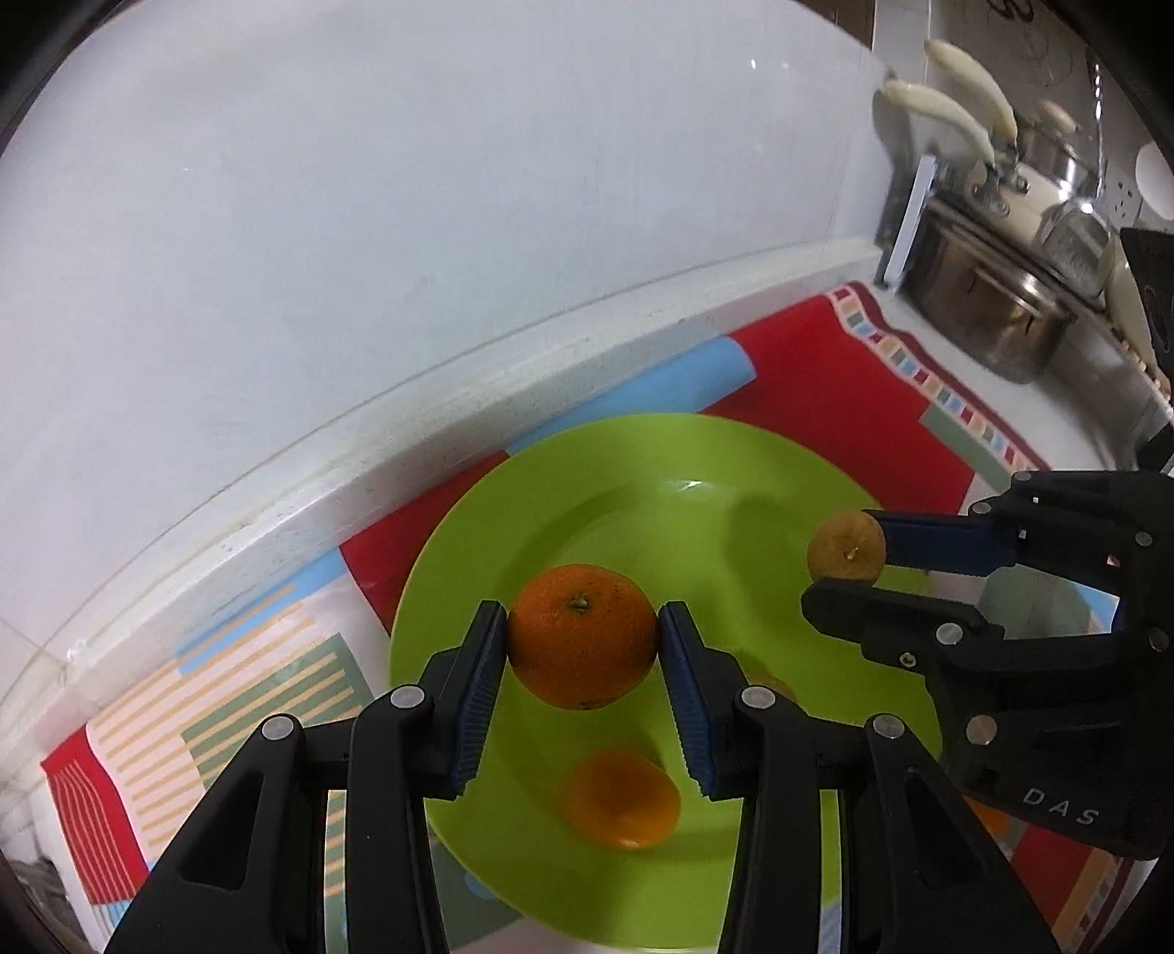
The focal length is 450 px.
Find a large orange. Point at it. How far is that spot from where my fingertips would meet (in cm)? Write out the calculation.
Where the fingertips would meet: at (581, 616), depth ≈ 13.1 cm
Large orange: at (580, 643), depth ≈ 9.8 cm
Ahead = object depth - fingertip depth = 9.8 - 13.1 = -3.3 cm
Right of the fingertips ≈ 0.0 cm
Down from the fingertips ≈ -0.2 cm
Distance = √(ahead² + right² + down²) = √((-3.3)² + 0.0² + (-0.2)²) = 3.3 cm
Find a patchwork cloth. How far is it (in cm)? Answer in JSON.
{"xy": [821, 372], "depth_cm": 25.4}
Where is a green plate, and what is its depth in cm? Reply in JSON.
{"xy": [703, 508], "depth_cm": 19.0}
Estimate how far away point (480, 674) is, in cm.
8.4
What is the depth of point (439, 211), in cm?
12.5
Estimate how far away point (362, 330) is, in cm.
13.8
